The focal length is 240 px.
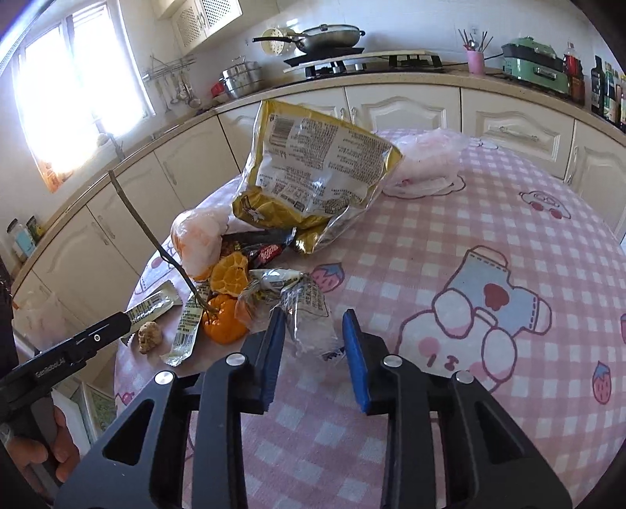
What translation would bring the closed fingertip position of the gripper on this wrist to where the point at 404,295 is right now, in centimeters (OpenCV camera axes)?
(5.9, -1.1, 1.8)

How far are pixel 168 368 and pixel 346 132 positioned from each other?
0.725ft

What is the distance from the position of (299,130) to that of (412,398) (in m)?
0.188

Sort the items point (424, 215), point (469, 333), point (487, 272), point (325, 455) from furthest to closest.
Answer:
1. point (424, 215)
2. point (487, 272)
3. point (469, 333)
4. point (325, 455)

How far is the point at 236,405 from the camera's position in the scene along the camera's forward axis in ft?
0.200

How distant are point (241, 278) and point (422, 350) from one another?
0.419 ft

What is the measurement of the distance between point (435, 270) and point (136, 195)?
123.5 centimetres

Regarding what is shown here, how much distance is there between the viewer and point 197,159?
113.3 centimetres

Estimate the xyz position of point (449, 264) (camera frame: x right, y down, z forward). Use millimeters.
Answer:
(99, 7, 154)

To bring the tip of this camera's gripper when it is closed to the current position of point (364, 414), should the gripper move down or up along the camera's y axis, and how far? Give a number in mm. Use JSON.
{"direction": "down", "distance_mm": 44}

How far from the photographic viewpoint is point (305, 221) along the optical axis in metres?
0.193

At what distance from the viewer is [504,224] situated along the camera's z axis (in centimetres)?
16.3

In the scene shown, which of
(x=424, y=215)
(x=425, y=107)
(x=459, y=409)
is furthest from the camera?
(x=425, y=107)

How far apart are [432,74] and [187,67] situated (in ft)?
5.768

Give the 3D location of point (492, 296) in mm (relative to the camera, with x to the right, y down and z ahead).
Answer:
(119, 27, 125)

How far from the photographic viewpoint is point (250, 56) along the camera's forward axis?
4.145 feet

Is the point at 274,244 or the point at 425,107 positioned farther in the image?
the point at 425,107

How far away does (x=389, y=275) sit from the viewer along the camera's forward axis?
16.2 centimetres

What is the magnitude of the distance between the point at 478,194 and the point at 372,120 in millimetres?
687

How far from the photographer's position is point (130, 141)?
116.6cm

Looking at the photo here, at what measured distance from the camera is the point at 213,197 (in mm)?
330

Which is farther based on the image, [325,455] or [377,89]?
[377,89]

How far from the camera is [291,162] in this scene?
188 mm

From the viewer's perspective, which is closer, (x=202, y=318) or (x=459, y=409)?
(x=459, y=409)

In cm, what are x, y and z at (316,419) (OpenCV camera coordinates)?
(0.2, 8.5, 10.5)

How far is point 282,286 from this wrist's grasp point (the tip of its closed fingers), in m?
0.028

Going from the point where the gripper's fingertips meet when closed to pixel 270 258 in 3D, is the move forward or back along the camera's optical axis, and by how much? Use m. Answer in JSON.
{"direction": "forward", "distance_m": 0.057}
